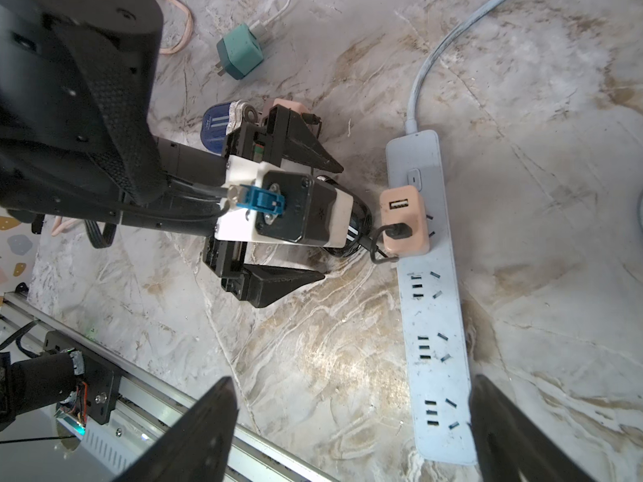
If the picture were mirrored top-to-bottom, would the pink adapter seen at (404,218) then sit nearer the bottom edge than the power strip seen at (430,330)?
yes

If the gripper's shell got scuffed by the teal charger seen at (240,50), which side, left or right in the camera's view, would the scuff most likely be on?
left

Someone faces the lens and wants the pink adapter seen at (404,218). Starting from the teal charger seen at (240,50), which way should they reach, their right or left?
left

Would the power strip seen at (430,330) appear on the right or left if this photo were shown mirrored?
left

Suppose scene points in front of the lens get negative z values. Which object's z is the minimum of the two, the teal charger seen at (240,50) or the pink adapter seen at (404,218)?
the teal charger

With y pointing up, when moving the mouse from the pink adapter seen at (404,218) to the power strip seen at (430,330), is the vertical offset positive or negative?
negative

